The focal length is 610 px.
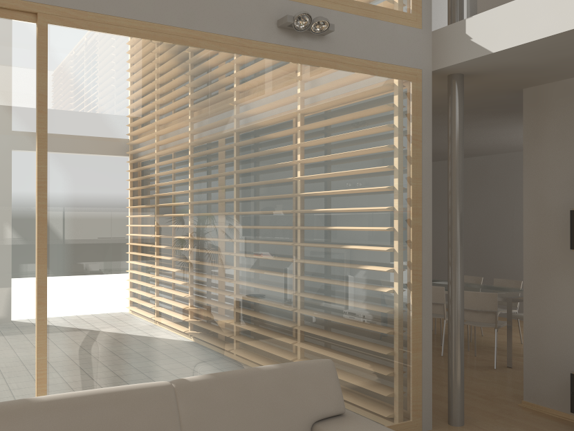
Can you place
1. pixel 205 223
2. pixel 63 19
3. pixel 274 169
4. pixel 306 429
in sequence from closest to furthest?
pixel 306 429 → pixel 63 19 → pixel 205 223 → pixel 274 169

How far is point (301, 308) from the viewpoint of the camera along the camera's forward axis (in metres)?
4.02

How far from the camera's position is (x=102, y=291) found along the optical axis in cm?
337

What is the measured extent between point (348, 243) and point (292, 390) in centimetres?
146

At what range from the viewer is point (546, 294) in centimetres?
501

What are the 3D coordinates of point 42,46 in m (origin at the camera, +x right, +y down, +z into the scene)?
(-1.28, -0.88, 3.23)

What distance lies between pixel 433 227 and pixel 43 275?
30.1 feet

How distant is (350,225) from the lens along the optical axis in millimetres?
4230

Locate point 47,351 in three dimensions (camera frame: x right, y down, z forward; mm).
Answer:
(-1255, 710, 3223)

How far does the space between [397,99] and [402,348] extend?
1807 mm

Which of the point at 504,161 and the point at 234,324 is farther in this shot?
the point at 504,161

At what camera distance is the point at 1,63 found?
3152 millimetres

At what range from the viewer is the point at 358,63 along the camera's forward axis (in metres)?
4.27

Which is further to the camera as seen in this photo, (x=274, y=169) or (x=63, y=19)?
(x=274, y=169)

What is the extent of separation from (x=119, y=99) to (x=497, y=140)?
6.33m

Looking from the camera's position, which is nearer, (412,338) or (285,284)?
(285,284)

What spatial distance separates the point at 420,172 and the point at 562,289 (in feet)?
5.09

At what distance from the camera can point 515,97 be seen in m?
5.57

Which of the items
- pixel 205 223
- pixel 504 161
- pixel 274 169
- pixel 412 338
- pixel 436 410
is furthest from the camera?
pixel 504 161

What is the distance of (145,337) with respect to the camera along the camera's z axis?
11.4ft

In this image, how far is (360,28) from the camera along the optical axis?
4.28 m

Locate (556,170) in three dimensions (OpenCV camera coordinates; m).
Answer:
(2.18, -0.36, 4.94)

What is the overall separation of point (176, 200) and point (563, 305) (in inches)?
127
